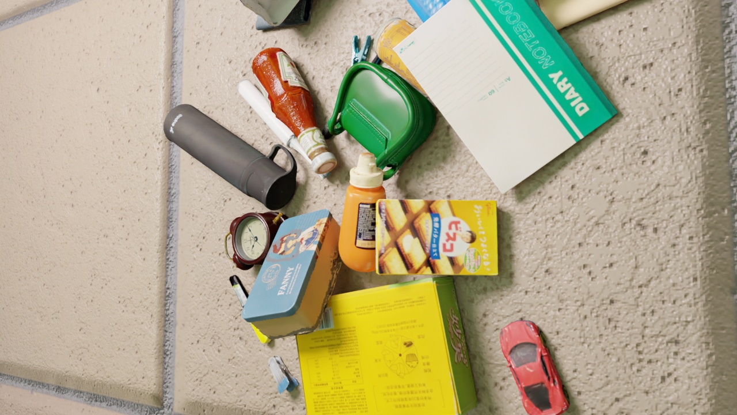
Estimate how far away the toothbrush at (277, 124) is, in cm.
78.2
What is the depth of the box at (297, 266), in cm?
67.2
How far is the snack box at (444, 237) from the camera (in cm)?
61.4
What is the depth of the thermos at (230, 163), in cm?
80.9
